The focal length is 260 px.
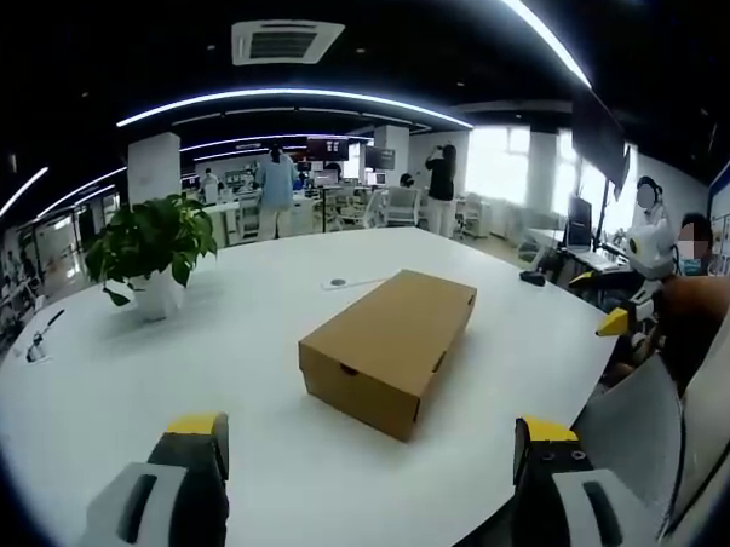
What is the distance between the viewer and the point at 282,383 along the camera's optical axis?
0.340 m

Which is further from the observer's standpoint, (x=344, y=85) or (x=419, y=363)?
(x=344, y=85)

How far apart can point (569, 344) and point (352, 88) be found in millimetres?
4604

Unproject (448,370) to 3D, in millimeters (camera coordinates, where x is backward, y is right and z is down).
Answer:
(-369, 133, 153)

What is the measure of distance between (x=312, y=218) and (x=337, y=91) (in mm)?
2384

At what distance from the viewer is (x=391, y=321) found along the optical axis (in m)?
0.339

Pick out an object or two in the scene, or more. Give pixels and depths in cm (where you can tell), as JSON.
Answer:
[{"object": "closed brown cardboard shoe box", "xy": [388, 344], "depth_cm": 29.1}, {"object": "large white round worktop", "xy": [252, 324], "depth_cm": 48.2}, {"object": "potted plant", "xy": [153, 242]}]

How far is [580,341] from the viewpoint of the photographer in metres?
0.419

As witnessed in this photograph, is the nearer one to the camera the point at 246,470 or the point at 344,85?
the point at 246,470

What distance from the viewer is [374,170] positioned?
3.706 meters

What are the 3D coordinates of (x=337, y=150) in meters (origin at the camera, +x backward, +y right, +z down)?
(-3.169, -0.382, -1.676)

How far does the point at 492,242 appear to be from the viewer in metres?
4.267

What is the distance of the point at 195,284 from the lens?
664mm

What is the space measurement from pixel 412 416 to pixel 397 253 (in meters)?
0.746

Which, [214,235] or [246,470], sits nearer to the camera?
[246,470]

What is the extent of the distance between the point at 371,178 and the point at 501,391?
12.510 feet

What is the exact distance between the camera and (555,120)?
303.2cm

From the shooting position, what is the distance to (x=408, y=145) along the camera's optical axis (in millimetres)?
6122
